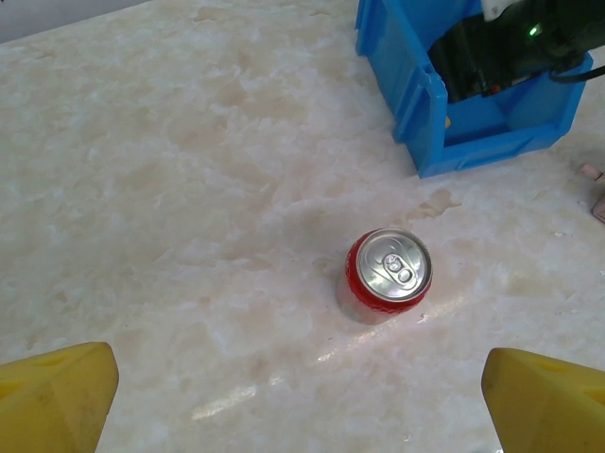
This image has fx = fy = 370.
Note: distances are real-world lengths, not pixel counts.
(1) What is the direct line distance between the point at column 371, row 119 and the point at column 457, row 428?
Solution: approx 337 mm
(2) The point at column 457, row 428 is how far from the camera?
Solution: Around 331 mm.
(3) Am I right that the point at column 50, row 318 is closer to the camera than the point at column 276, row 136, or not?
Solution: Yep
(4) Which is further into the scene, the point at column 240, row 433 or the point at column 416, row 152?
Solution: The point at column 416, row 152 lies farther out.
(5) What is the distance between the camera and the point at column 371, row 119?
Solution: Approximately 445 mm.
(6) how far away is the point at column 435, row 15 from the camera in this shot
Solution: Around 475 mm.
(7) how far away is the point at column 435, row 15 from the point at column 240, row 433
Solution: Around 534 mm.
